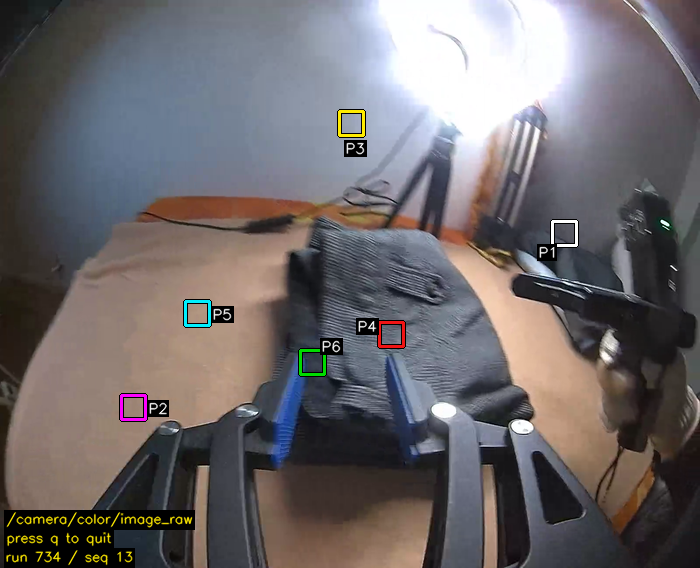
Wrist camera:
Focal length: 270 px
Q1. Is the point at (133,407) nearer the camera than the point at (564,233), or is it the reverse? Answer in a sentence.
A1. Out of the point at (133,407) and the point at (564,233), closest to the camera is the point at (133,407).

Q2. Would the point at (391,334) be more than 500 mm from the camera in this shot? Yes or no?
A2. No.

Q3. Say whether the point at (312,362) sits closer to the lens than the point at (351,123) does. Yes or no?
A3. Yes.

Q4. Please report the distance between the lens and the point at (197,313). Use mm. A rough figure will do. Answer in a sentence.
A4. In camera coordinates, the point at (197,313) has a depth of 244 mm.

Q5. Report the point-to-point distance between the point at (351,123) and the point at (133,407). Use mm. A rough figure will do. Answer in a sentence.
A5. The real-world distance between the point at (351,123) and the point at (133,407) is approximately 472 mm.

